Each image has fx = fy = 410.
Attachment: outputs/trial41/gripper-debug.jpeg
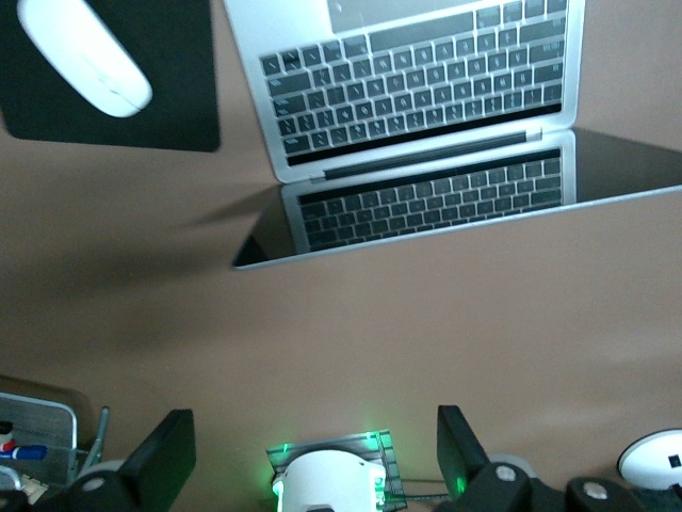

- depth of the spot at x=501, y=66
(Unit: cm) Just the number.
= 37.6
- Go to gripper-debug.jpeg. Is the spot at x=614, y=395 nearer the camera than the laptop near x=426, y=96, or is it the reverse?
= laptop near x=426, y=96
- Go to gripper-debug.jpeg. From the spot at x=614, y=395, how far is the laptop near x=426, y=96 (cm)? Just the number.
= 51.8
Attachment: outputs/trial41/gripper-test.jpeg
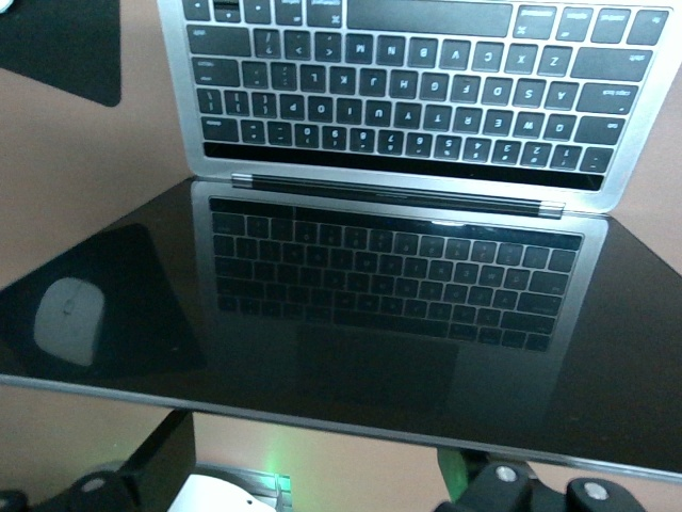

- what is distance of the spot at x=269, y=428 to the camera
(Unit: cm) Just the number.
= 48.0
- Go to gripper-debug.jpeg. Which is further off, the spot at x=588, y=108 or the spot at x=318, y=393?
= spot at x=318, y=393
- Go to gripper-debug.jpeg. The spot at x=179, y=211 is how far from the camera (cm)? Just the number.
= 44.5
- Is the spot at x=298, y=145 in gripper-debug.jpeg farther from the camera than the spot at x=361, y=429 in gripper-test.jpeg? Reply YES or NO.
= YES
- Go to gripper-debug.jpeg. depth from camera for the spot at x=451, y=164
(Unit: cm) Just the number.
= 41.5
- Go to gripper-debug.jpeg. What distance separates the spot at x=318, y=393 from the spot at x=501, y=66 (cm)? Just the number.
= 45.8
